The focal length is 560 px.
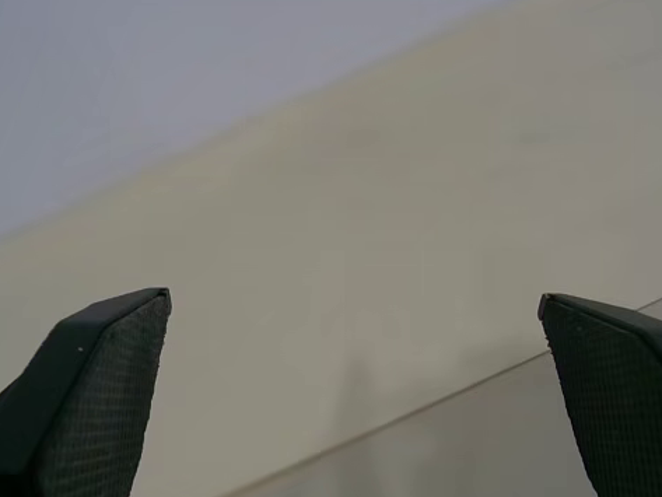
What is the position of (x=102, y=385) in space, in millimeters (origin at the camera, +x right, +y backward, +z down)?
(-30, -71, 18)

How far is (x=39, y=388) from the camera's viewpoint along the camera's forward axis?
6.3 centimetres

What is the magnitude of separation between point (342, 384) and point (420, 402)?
0.049m

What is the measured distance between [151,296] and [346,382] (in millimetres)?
227

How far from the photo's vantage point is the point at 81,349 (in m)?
0.070

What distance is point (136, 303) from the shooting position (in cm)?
8.9

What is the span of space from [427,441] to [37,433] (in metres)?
0.229

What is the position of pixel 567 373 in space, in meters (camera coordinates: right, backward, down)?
(0.041, -0.096, 0.022)

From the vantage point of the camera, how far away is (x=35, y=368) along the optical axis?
0.066 m

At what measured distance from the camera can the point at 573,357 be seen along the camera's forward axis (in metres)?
0.094

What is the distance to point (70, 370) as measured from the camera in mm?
66

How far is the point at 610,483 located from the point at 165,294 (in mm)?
81

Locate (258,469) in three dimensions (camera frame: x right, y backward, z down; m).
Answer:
(-0.038, -0.283, 0.116)

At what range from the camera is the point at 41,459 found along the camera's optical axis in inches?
2.23

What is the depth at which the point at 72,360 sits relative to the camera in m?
0.068

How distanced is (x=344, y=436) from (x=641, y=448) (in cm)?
22.4

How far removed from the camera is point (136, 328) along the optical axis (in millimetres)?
86
